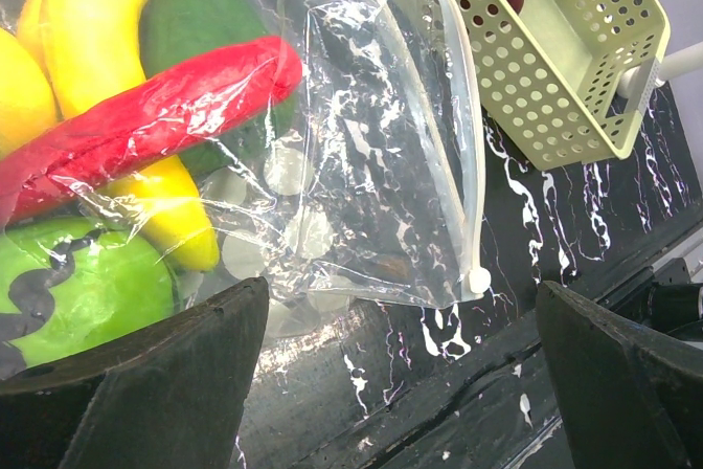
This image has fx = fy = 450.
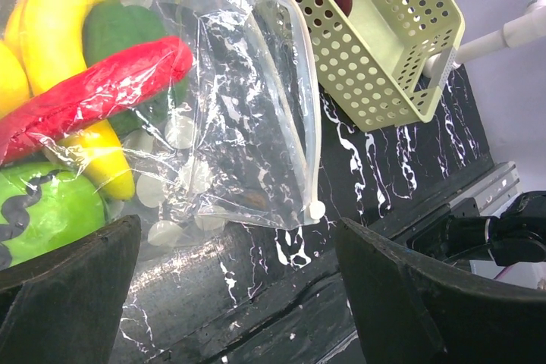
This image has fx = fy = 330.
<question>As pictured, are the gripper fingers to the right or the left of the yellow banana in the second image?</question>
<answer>Right.</answer>
